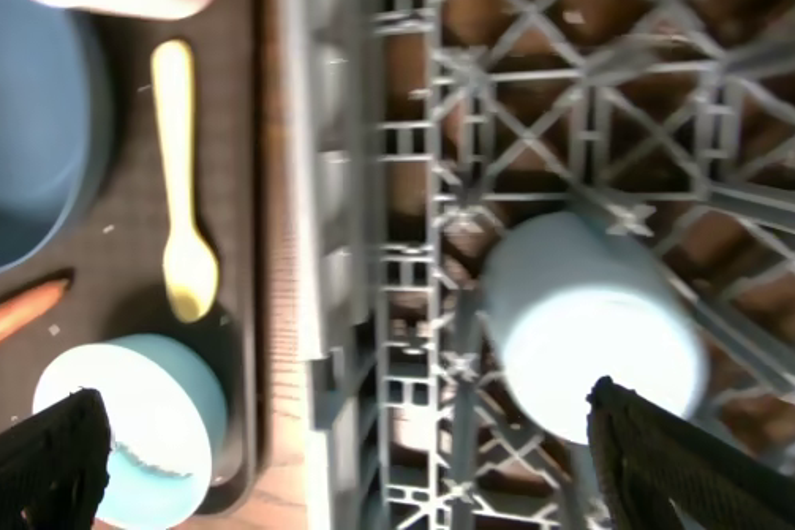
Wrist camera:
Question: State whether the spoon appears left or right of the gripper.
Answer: Left

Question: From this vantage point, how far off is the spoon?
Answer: 29.5 cm

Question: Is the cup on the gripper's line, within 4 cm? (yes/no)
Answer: No

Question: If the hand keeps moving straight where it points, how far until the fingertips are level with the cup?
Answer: 6.1 cm

